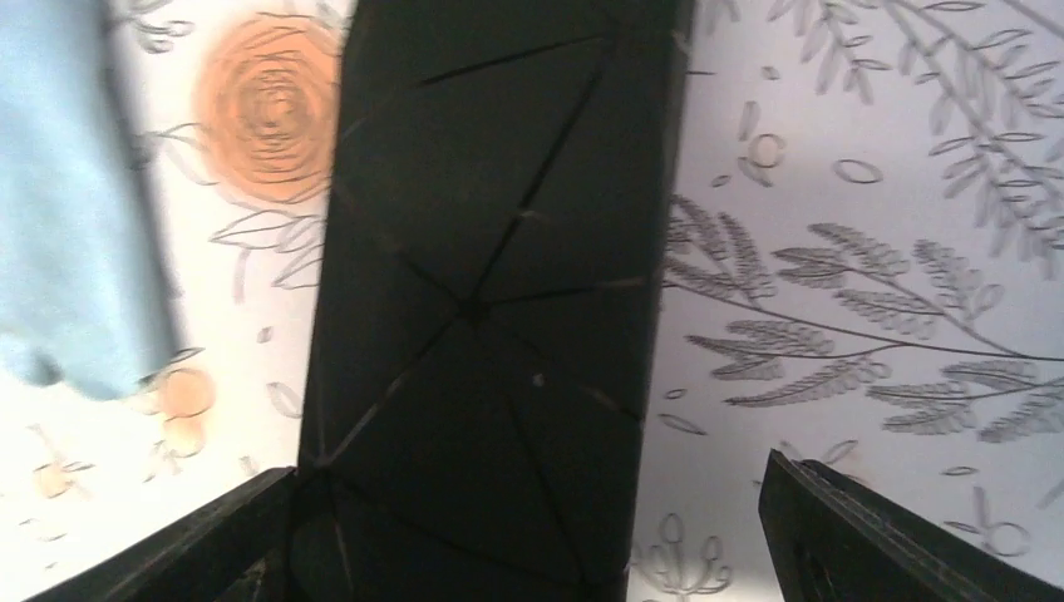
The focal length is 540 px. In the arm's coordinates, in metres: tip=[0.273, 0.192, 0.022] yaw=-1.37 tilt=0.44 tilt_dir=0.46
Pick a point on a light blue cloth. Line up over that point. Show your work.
Light blue cloth: pixel (87, 329)
Where the gripper would land: (545, 497)
Offset right in the picture ≈ -0.105 m
Offset up in the picture ≈ 0.029 m
Picture right, in the arm's axes = (cos(yaw), sin(yaw)) = (cos(-1.37), sin(-1.37)) = (0.199, -0.980)
Picture up, in the arm's axes = (-sin(yaw), cos(yaw)) = (0.980, 0.199)
Move = offset right * picture right + offset up * picture up = -0.105 * (0.199, -0.980) + 0.029 * (0.980, 0.199) = (0.008, 0.109) m
Goal = tip + move = (0.273, 0.192) + (0.008, 0.109) = (0.281, 0.301) m
Distance to move = sqrt(0.008^2 + 0.109^2) = 0.109 m
Lined up before moving (within 0.02 m)? 0.109 >= 0.02, so no
